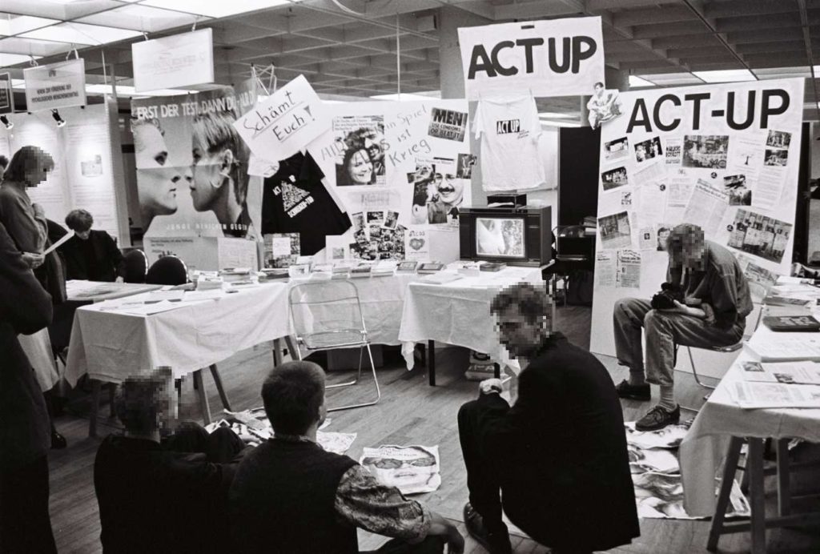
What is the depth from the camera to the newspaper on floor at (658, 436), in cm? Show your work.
Edges: (625, 427), (690, 427)
Real span across the line of sight ≈ 36.6 cm
Apparent span = 690 - 625 = 65 px
Focal length ≈ 650 px
Distance from the camera = focal length * real span / apparent span = 650 * 36.6 / 65 = 366.0 cm
